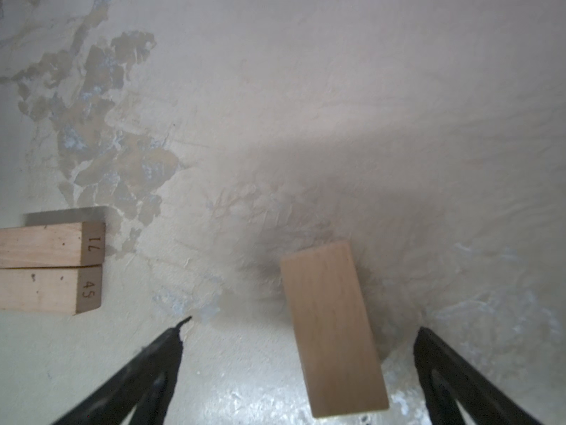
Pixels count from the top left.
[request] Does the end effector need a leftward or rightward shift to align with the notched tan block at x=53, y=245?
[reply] Pretty sure it's left.
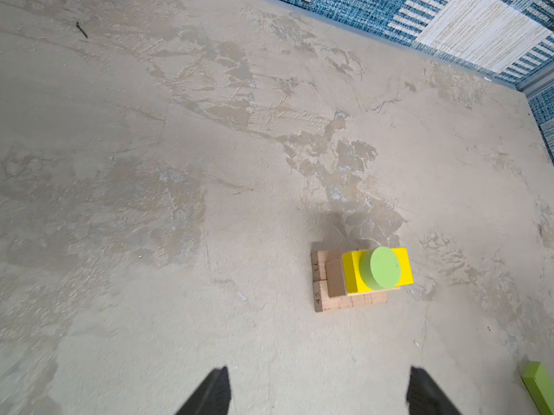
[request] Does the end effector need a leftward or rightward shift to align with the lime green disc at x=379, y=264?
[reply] Pretty sure it's right.
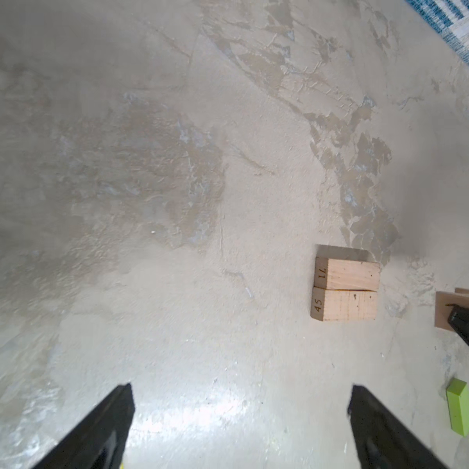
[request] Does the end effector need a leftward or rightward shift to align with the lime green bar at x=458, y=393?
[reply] Pretty sure it's right.
